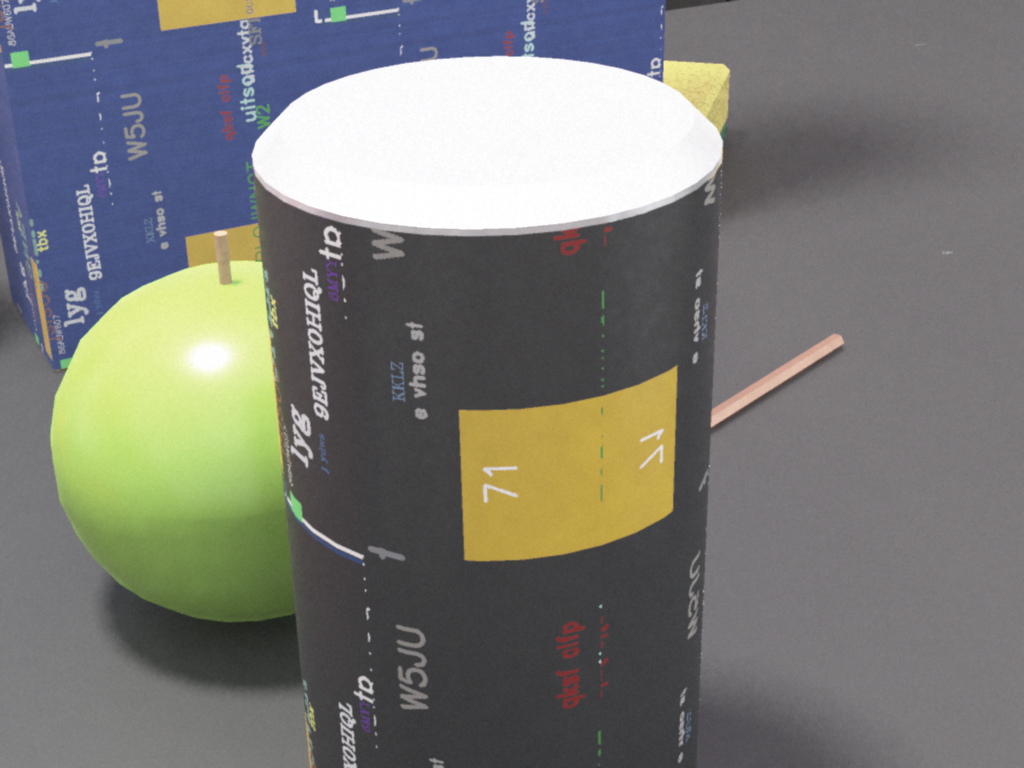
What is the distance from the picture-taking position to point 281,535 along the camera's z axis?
296 millimetres

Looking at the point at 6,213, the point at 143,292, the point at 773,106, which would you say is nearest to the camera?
the point at 143,292

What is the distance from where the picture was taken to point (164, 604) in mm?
311

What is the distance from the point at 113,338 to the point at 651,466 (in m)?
0.124

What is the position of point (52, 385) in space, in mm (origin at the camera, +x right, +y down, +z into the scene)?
(-120, 0, 424)

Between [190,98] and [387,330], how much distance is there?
22.9 centimetres

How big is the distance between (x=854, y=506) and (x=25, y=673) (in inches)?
7.11

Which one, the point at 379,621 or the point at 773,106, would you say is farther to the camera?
the point at 773,106

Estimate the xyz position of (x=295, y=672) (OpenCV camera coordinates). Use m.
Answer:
(-0.042, 0.056, 0.314)

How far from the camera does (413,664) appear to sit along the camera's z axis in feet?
0.763

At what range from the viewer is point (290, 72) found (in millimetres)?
427

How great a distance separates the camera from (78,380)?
30.4 cm

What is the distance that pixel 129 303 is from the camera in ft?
1.025

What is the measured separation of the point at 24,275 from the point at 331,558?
0.780ft

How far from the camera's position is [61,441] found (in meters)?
0.306

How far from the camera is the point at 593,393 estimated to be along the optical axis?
213mm

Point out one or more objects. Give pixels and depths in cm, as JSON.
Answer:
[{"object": "can", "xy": [494, 409], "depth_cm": 21.1}]

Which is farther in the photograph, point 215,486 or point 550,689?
point 215,486
